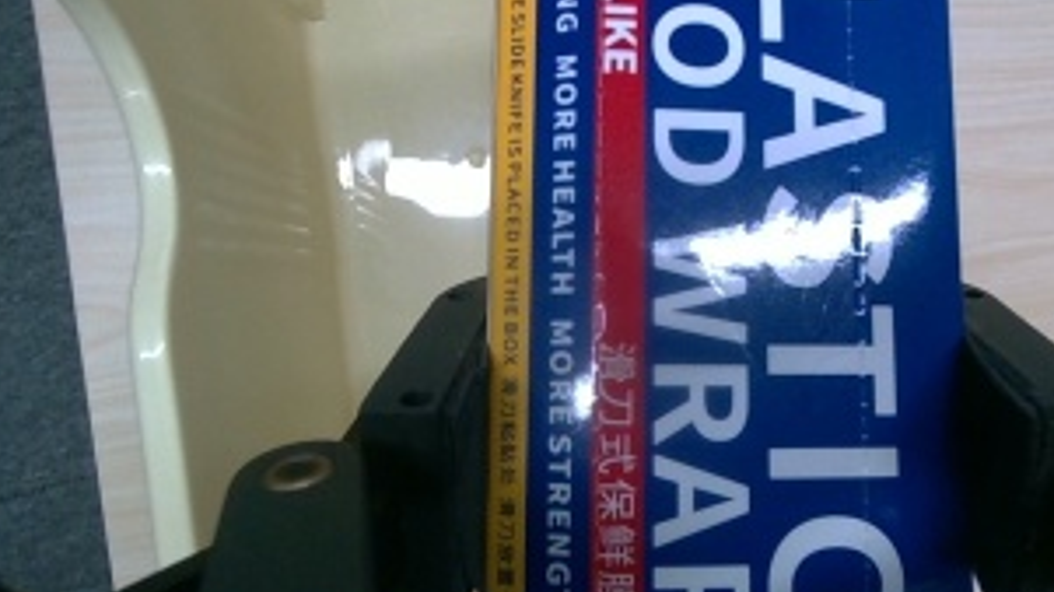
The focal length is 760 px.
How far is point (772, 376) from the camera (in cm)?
8.7
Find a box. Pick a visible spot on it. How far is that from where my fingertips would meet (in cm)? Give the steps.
Where the fingertips would meet: at (699, 324), depth ≈ 11.2 cm
Box: at (726, 558), depth ≈ 8.4 cm
Ahead = object depth − fingertip depth = 8.4 − 11.2 = -2.8 cm
Right of the fingertips ≈ 0.0 cm
Down from the fingertips ≈ 2.4 cm
Straight-line distance = √(ahead² + right² + down²) = √((-2.8)² + 0.0² + 2.4²) = 3.7 cm
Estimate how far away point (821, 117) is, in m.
0.091
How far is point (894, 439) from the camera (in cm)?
8.7
